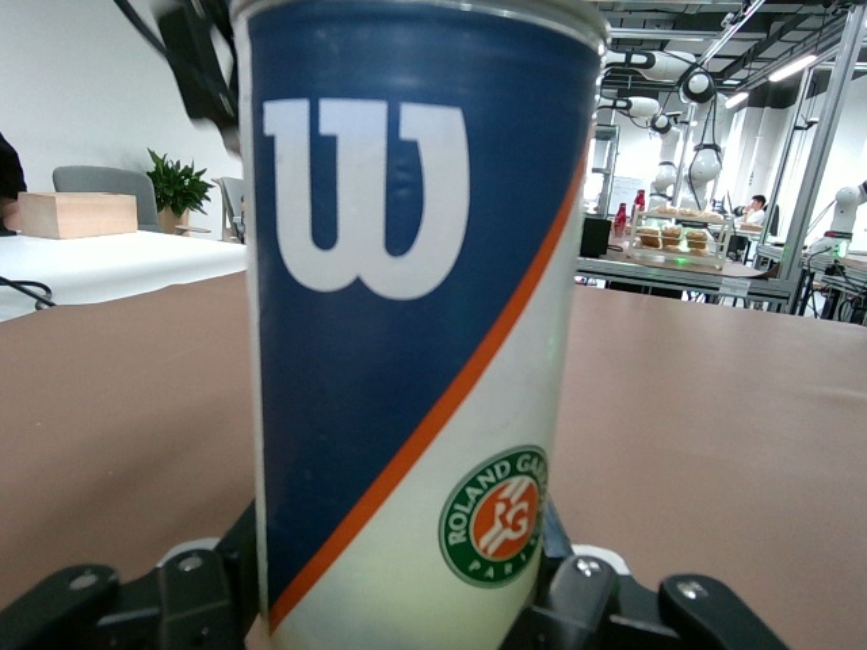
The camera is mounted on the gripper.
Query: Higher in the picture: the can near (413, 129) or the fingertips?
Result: The can near (413, 129).
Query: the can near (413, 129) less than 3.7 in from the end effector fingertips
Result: Nope.
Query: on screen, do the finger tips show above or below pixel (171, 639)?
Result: Above.
